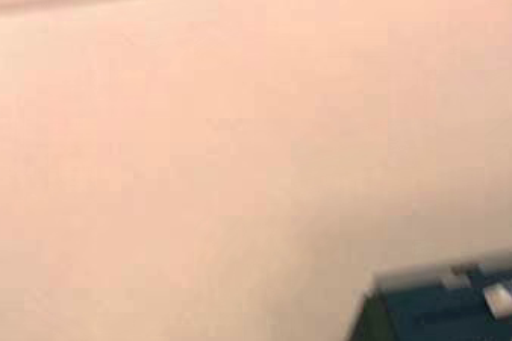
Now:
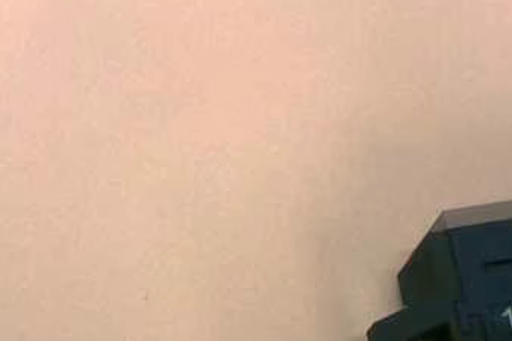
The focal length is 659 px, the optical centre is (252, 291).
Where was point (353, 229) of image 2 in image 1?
[302, 303]
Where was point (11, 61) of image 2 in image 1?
out of view
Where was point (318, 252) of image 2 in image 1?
[272, 324]
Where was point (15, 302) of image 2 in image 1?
out of view
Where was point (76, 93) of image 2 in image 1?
[49, 192]
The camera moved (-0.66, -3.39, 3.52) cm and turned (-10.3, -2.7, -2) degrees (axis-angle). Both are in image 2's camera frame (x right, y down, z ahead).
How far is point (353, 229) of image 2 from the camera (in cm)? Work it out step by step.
Same point in image 1: (302, 303)
Lens distortion: small
With the camera's turn undone = (302, 303) rotated by (10.3, 2.7, 2) degrees = (336, 186)
Shift in y = 186 - 229 = -43 px
Pixels from centre = 186 - 291 = -105 px
Depth = (focal length * move down - pixels from centre * move ahead) / shift = (659 * (-3.39) - (-105) * 3.52) / (-43) = (-2234.01 - (-369.6)) / (-43) = -1864.41 / (-43) = 43.4 cm
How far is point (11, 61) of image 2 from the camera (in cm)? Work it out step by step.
Same point in image 1: out of view, so can't triangulate
Depth: about 45.5 cm
